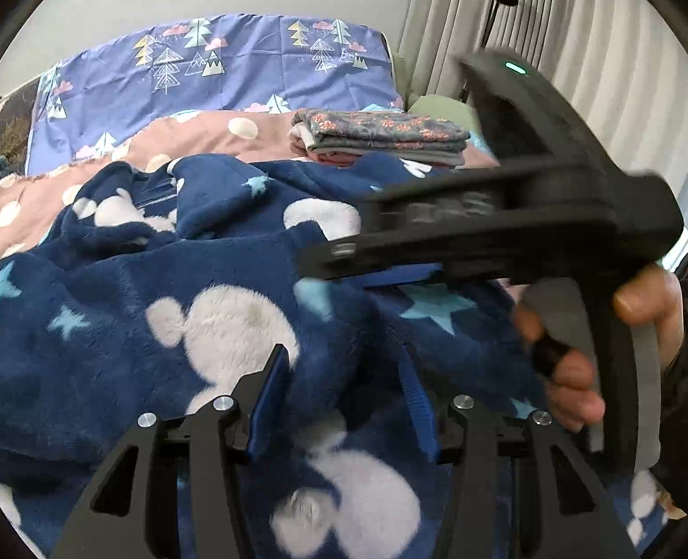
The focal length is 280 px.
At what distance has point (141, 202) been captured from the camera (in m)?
0.218

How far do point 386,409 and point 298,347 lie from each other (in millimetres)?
53

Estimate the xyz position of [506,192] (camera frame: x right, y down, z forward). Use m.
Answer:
(0.049, -0.027, 0.071)

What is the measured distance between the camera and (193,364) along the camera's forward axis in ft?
0.350

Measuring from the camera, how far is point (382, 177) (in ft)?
0.876

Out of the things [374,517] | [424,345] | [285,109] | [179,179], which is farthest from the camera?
[285,109]

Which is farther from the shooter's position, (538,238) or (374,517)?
(374,517)

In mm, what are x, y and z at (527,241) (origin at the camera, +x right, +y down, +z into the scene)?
(50, -11, 63)

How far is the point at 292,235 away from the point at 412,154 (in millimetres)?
242

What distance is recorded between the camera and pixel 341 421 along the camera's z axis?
0.378ft

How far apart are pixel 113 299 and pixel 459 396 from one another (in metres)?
0.167

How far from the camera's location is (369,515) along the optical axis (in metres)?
0.081

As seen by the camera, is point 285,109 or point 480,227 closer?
point 480,227

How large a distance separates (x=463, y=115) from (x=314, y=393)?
3.946 ft

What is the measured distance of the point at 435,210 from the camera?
0.081m

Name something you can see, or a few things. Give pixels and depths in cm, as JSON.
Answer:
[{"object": "bed", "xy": [206, 133], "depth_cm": 46.5}]

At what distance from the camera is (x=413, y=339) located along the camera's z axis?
157 mm

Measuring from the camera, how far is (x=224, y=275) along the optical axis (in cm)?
13.4
